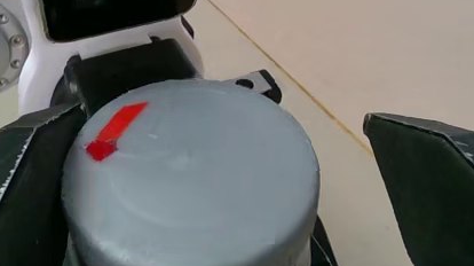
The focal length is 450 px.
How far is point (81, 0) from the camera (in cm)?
10.4
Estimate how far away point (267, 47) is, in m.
0.48
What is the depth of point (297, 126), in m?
0.09
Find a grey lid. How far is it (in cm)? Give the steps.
Location: (203, 202)
Opposite edges: (63, 189), (318, 189)
Size in the image = 318 - 63 = 255 px
True size ≈ 4.5 cm
Depth = focal length · true size / size in the image = 450 · 4.5 / 255 = 7.9 cm
